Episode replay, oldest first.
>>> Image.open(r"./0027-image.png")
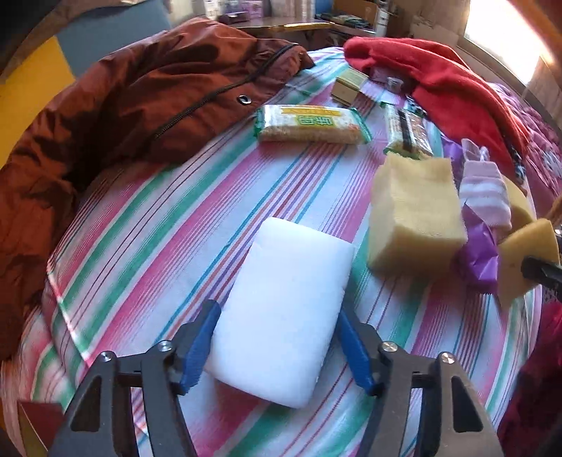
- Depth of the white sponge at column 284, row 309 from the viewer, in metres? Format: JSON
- {"answer_m": 0.106}
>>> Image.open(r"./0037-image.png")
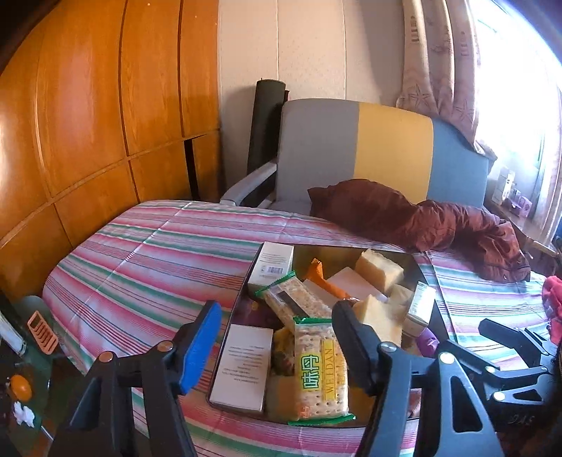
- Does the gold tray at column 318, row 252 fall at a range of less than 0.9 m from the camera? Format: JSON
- {"answer": true}
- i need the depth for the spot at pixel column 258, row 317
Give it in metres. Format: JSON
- {"answer_m": 0.261}
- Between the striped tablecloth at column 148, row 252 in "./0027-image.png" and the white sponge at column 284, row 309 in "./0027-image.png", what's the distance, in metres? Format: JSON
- {"answer_m": 0.108}
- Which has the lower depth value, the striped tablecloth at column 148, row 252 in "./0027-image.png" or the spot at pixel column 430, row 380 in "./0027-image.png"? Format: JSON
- {"answer": "spot at pixel column 430, row 380 in \"./0027-image.png\""}
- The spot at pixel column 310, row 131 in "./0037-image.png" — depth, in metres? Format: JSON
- {"answer_m": 0.915}
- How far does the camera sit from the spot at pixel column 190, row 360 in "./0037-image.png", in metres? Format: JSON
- {"answer_m": 0.073}
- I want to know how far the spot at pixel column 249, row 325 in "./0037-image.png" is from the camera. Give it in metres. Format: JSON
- {"answer_m": 0.251}
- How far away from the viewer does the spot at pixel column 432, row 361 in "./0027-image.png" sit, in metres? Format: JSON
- {"answer_m": 0.064}
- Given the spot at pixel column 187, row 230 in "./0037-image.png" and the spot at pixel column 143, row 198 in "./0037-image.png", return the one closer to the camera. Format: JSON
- {"answer": "spot at pixel column 187, row 230 in \"./0037-image.png\""}
